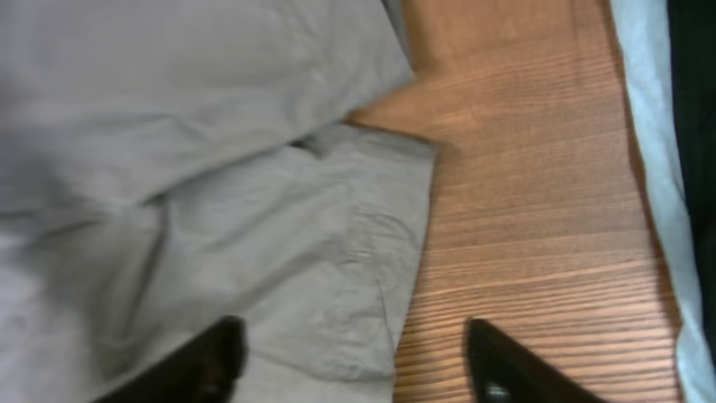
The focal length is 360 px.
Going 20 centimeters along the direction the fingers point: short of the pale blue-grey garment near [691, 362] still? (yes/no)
no

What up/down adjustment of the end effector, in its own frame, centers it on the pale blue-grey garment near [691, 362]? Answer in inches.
The gripper should go 5.3 inches down.

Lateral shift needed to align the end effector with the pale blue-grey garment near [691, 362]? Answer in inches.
Best guess: 9.2 inches to the right.

